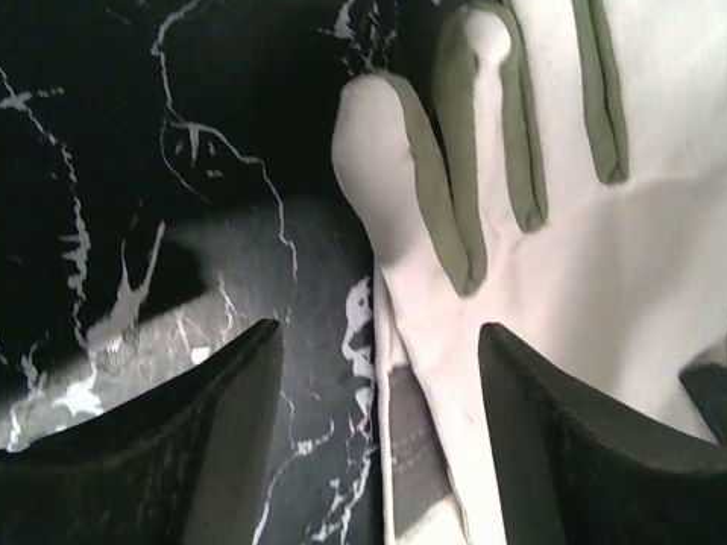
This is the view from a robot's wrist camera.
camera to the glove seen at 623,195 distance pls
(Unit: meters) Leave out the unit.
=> 0.197
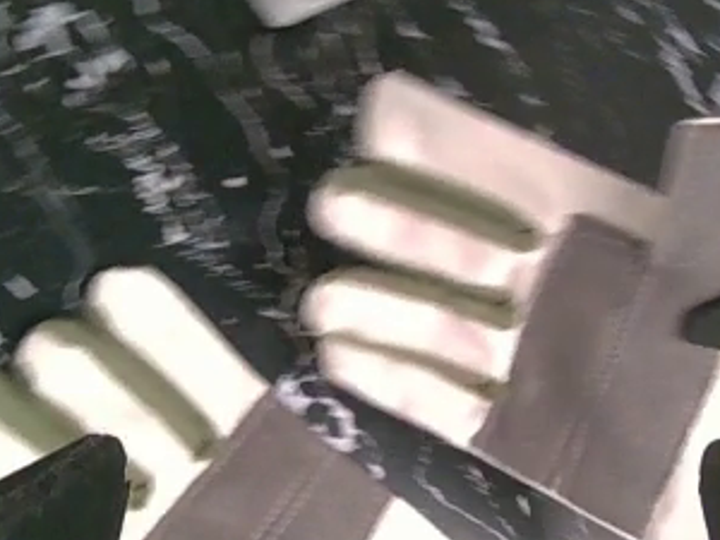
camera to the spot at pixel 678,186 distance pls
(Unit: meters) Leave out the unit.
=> 0.299
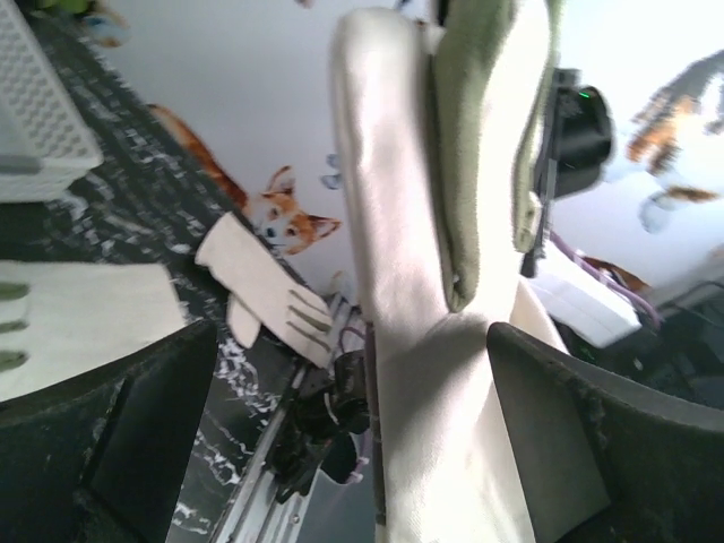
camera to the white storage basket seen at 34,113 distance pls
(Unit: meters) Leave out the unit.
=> 0.475
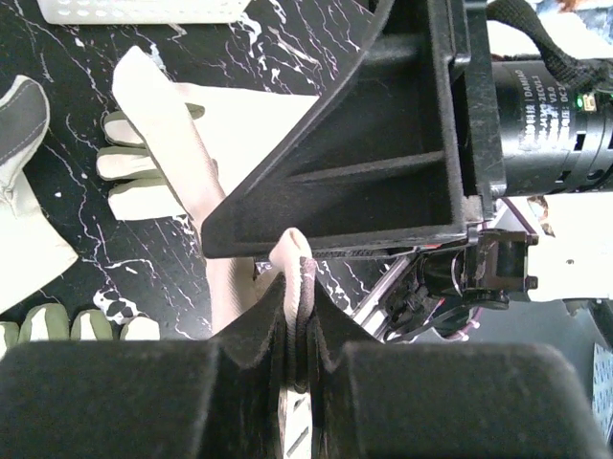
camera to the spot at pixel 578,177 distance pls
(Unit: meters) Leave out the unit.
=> 0.147
